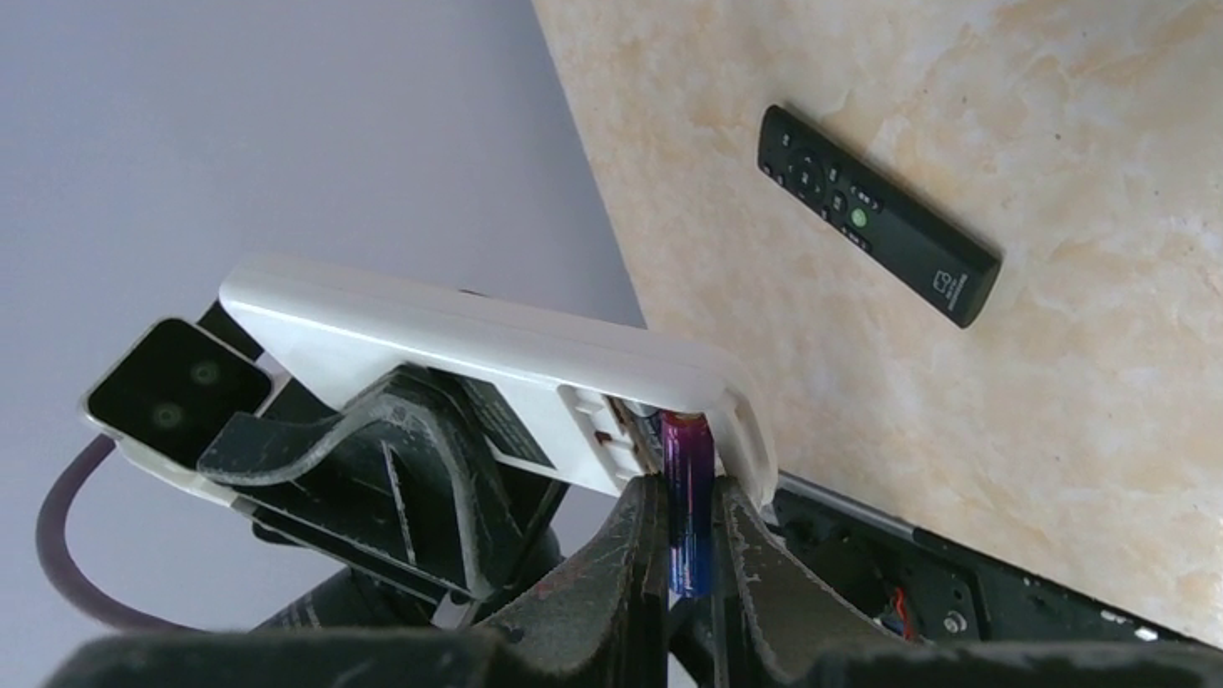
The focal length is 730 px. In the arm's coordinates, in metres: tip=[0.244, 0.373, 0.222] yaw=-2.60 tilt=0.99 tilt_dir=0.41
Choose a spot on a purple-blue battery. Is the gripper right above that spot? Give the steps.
Purple-blue battery: pixel (686, 439)
Spot straight below the gripper: (1219, 210)
Gap right in the image ~ 0.005 m, ignoring height (the point only appears left of the landing spot because of the viewpoint)
Gap up in the image ~ 0.019 m, ignoring height (the point only appears below the landing spot because of the viewpoint)
Image right, in the arm's axes = (cos(yaw), sin(yaw)) = (cos(-2.60), sin(-2.60)) = (-0.857, -0.516)
Image up, in the arm's axes = (-sin(yaw), cos(yaw)) = (0.516, -0.857)
Move = gap right * image right + gap up * image up = 0.005 * (-0.857, -0.516) + 0.019 * (0.516, -0.857) = (0.006, -0.019) m
Target = tip + move = (0.244, 0.373) + (0.006, -0.019) = (0.250, 0.354) m
Distance to move = sqrt(0.006**2 + (-0.019)**2) = 0.01992 m
Lined up (within 0.02 m)? 0.01992 < 0.02, so yes
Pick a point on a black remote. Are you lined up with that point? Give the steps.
Black remote: pixel (924, 250)
Spot straight below the gripper: (1219, 210)
Gap right in the image ~ -0.099 m
Gap up in the image ~ -0.064 m
Image right, in the arm's axes = (cos(yaw), sin(yaw)) = (cos(-2.60), sin(-2.60)) = (-0.857, -0.516)
Image up, in the arm's axes = (-sin(yaw), cos(yaw)) = (0.516, -0.857)
Move = gap right * image right + gap up * image up = -0.099 * (-0.857, -0.516) + (-0.064) * (0.516, -0.857) = (0.052, 0.106) m
Target = tip + move = (0.244, 0.373) + (0.052, 0.106) = (0.296, 0.479) m
Distance to move = sqrt(0.052**2 + 0.106**2) = 0.118 m
Lined up (within 0.02 m)? 0.118 >= 0.02, so no
